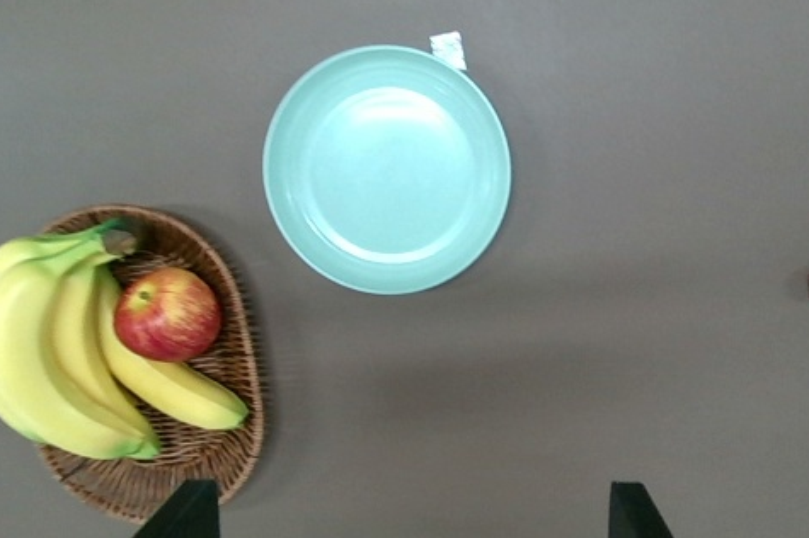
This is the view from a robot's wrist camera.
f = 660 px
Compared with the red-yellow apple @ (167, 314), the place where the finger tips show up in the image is lower.
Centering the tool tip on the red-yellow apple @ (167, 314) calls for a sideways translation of 0.213 m left.
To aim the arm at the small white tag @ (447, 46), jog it 0.000 m right and 0.190 m up.
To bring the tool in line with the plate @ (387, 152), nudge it left.
